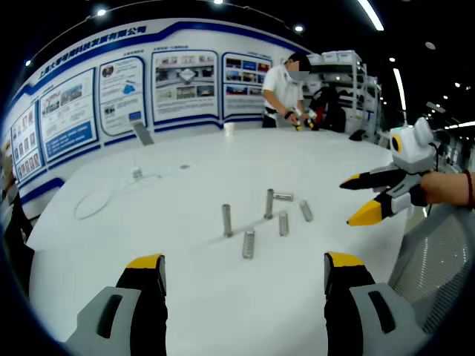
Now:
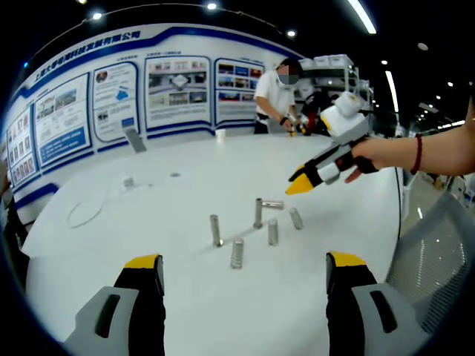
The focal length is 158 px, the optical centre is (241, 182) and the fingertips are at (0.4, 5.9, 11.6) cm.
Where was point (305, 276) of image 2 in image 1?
[313, 266]
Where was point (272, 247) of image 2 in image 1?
[283, 238]
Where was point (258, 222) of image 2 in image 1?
[269, 213]
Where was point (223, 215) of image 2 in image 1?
[234, 204]
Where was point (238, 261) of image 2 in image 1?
[249, 252]
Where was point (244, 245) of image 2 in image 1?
[255, 235]
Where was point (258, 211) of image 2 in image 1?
[269, 202]
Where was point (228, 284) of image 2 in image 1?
[238, 274]
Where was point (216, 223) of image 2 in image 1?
[228, 213]
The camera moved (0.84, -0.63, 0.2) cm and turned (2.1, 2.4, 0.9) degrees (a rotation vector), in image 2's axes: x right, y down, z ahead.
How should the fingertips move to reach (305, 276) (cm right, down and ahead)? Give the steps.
Match in image 1: (313, 266)
Lens distortion: too large to triangulate
Depth by eye ≈ 17.9 cm
Right of the camera ≈ 8.9 cm
Down from the camera ≈ 13.2 cm
From the fingertips = (right, down, depth) − fingertips = (8.9, 13.2, 17.9) − (0.4, 5.9, 11.6) = (8.5, 7.3, 6.3) cm
Would closing now pinch that exact spot? no
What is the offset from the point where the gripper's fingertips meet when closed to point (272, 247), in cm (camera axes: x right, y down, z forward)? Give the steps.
Match in image 1: (283, 238)
Lens distortion: small
Corrected for the turn = (283, 238) rotated by (-2.1, -2.4, -0.9) degrees = (277, 243)
Parallax in x = 277 − 272 = 5 px, too small to triangulate
Depth by eye ≈ 23.6 cm
Right of the camera ≈ 5.0 cm
Down from the camera ≈ 10.6 cm
From the fingertips = (right, down, depth) − fingertips = (5.0, 10.6, 23.6) − (0.4, 5.9, 11.6) = (4.6, 4.7, 12.0) cm
Would closing now pinch that exact spot? no
